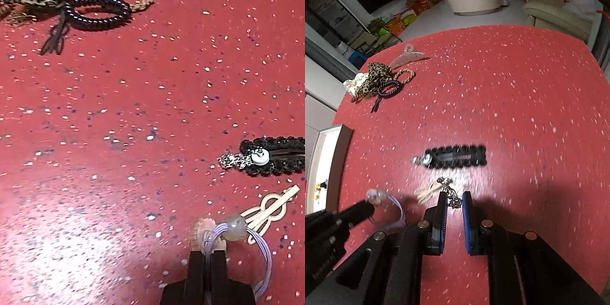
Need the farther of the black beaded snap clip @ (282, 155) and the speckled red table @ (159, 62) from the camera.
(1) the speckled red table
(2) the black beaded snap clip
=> (1) the speckled red table
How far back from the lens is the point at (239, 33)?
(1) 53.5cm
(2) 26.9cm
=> (2) 26.9cm
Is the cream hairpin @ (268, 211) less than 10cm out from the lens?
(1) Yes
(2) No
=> (2) No
